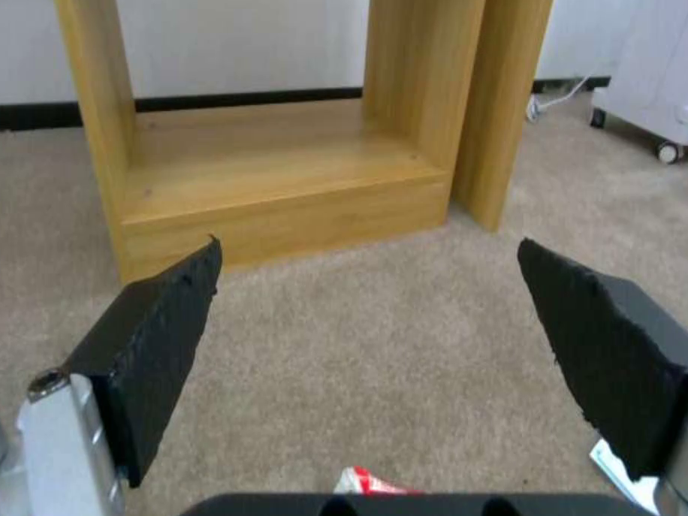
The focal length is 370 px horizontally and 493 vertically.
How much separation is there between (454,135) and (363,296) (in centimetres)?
28.5

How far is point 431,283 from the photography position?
61.9 cm

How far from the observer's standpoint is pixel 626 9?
5.080ft

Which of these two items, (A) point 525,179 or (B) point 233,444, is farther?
(A) point 525,179

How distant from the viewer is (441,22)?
655 millimetres

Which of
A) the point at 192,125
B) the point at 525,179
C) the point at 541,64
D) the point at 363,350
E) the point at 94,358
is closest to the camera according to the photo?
the point at 94,358

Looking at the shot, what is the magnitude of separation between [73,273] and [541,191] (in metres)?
0.988

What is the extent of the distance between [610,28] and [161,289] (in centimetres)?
204.0

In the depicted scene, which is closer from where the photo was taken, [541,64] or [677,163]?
[677,163]

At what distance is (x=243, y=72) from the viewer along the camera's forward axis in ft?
3.524

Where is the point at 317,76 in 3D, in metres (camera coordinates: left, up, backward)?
(0.086, 0.435, -1.160)

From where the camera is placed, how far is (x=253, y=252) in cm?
60.5

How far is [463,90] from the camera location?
2.067 feet

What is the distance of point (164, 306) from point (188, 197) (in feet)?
1.739

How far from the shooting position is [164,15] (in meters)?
0.943

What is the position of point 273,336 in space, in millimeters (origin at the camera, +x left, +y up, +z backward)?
(99, -82, -511)

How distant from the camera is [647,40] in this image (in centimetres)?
110.4

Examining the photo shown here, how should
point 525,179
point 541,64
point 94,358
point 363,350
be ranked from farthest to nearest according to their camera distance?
point 541,64 > point 525,179 > point 363,350 > point 94,358

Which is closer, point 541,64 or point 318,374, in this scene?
point 318,374

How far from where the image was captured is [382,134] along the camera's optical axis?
0.824m

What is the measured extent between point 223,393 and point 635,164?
124.0 cm

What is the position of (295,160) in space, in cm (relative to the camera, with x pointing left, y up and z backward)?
(9.2, 13.9, -68.7)

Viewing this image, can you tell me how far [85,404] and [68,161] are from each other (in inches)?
38.85
